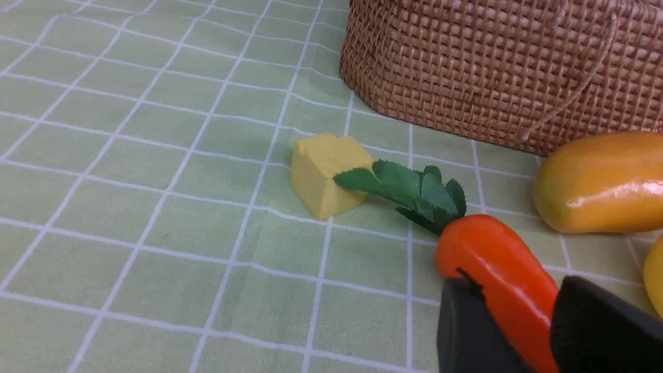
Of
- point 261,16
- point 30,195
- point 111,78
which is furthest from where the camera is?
point 261,16

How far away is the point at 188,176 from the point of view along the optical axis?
10.89 inches

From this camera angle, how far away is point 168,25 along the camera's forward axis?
393 millimetres

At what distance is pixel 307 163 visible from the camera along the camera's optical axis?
0.837 feet

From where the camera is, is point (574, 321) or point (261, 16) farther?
point (261, 16)

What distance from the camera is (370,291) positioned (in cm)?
24.1

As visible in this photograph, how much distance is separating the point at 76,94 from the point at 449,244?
0.847ft

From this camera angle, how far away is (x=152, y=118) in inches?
12.12

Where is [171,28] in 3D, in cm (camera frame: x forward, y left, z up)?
(39.0, 13.5, 13.6)

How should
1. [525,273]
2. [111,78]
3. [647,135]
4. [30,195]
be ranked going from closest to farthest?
[525,273], [30,195], [647,135], [111,78]

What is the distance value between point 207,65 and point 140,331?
223 millimetres

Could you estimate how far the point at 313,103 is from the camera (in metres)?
0.350

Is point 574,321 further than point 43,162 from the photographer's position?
No

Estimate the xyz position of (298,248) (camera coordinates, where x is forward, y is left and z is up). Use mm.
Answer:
(252, 20, -31)

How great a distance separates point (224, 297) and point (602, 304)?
0.169 metres

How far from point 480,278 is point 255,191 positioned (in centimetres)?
13.5

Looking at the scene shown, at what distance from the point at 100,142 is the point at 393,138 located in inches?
7.54

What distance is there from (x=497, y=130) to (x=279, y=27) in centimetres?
21.3

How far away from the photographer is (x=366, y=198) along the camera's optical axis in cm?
28.7

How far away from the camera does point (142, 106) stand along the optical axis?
0.315 meters

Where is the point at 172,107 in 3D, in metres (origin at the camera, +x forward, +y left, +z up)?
(0.319, 0.110, 0.058)

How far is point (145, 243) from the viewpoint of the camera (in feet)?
0.783

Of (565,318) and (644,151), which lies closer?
(565,318)
